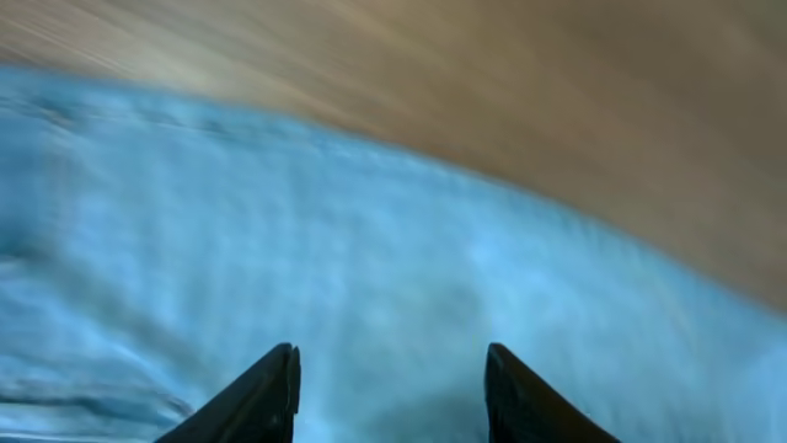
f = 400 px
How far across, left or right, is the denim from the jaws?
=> Left by 11.4 cm.
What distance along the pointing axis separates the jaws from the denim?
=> 16.6 cm.
